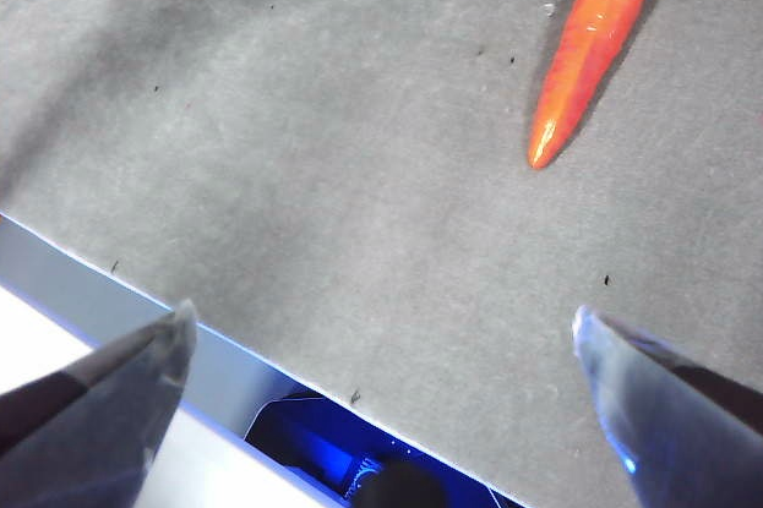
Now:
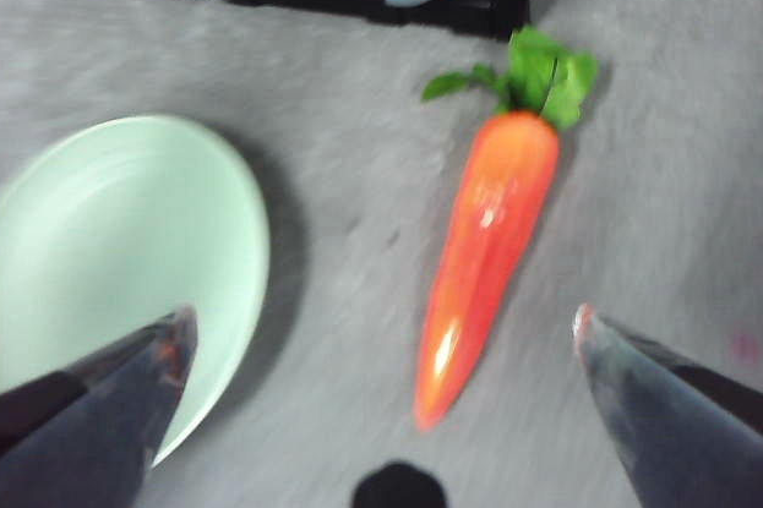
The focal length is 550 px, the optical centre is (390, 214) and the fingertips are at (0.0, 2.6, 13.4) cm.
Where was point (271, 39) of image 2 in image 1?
out of view
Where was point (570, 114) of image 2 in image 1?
out of view
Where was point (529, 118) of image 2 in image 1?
out of view
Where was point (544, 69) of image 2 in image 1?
out of view
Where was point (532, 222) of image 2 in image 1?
[623, 37]
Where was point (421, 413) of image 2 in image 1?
[534, 157]
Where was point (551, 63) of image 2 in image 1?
out of view
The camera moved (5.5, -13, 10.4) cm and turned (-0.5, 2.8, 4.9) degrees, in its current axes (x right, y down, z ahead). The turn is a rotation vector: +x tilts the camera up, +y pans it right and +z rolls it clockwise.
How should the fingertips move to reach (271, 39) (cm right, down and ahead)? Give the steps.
Match in image 1: out of view, so can't triangulate
Depth by eye ≈ 35.1 cm
Right of the camera = (x - centre x) · depth / focal length = (271 - 390) · 35.1 / 550 = -7.6 cm
Down from the camera = (y - centre y) · depth / focal length = (39 - 214) · 35.1 / 550 = -11.2 cm
Offset = (right, down, depth) - fingertips = (-7.6, -11.2, 35.1) - (0.0, 2.6, 13.4) = (-7.6, -13.8, 21.7) cm
If I closed now, would that point be between the fingertips? no
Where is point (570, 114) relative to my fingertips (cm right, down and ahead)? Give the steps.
Match in image 1: out of view, so can't triangulate
Depth by eye ≈ 26.0 cm
Right of the camera = (x - centre x) · depth / focal length = (570 - 390) · 26.0 / 550 = 8.5 cm
Down from the camera = (y - centre y) · depth / focal length = (114 - 214) · 26.0 / 550 = -4.7 cm
Offset = (right, down, depth) - fingertips = (8.5, -4.7, 26.0) - (0.0, 2.6, 13.4) = (8.5, -7.3, 12.6) cm
If I closed now, would that point be between the fingertips? no
